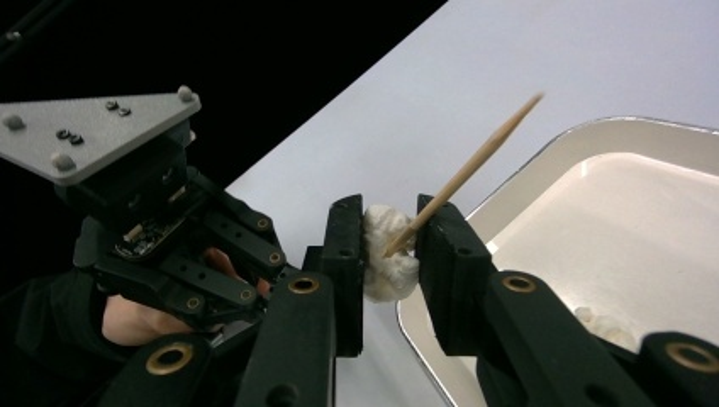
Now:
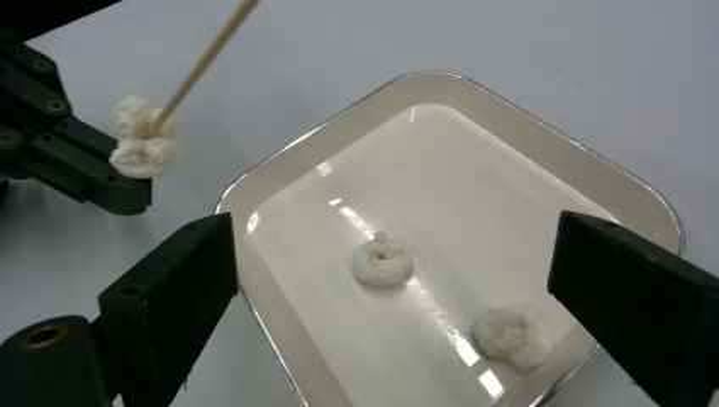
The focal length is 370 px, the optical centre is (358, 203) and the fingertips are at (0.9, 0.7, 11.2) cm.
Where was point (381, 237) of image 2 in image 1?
[584, 313]
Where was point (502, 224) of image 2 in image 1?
out of view
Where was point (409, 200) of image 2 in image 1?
[608, 266]
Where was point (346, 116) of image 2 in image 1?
[509, 187]
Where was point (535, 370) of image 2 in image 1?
out of view
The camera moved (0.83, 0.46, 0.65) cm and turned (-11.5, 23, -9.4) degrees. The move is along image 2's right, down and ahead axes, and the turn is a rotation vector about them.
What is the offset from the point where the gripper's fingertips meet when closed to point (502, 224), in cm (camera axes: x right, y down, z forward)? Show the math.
Same point in image 1: out of view, so can't triangulate
Depth: about 16.1 cm
Right of the camera = (x - centre x) * depth / focal length = (502 - 358) * 16.1 / 370 = 6.3 cm
Down from the camera = (y - centre y) * depth / focal length = (224 - 203) * 16.1 / 370 = 0.9 cm
From the fingertips = (right, down, depth) - fingertips = (6.3, 0.9, 16.1) - (0.9, 0.7, 11.2) = (5.4, 0.2, 4.9) cm
Between the fingers? no
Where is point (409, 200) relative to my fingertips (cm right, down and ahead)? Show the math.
Same point in image 1: (608, 266)
Lens distortion: small, but the parallax is too slight for a reliable depth
Depth: about 17.7 cm
Right of the camera = (x - centre x) * depth / focal length = (409 - 358) * 17.7 / 370 = 2.4 cm
Down from the camera = (y - centre y) * depth / focal length = (200 - 203) * 17.7 / 370 = -0.1 cm
From the fingertips = (right, down, depth) - fingertips = (2.4, -0.1, 17.7) - (0.9, 0.7, 11.2) = (1.5, -0.8, 6.5) cm
Between the fingers? no
